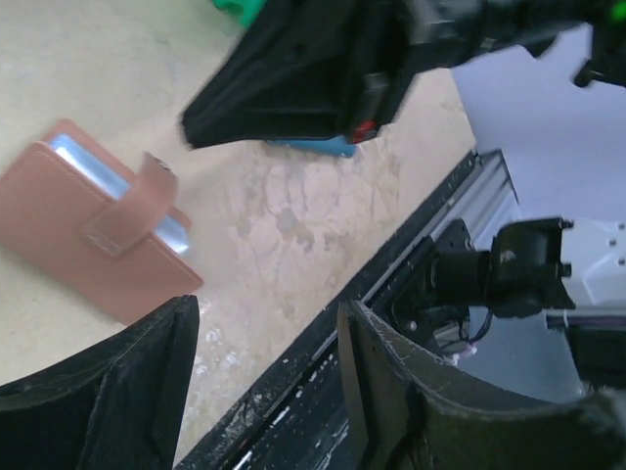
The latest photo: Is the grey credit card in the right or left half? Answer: left
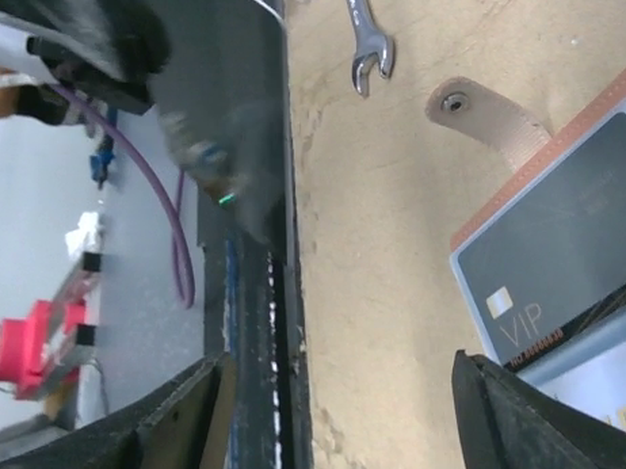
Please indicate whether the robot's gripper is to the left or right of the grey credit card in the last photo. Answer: left
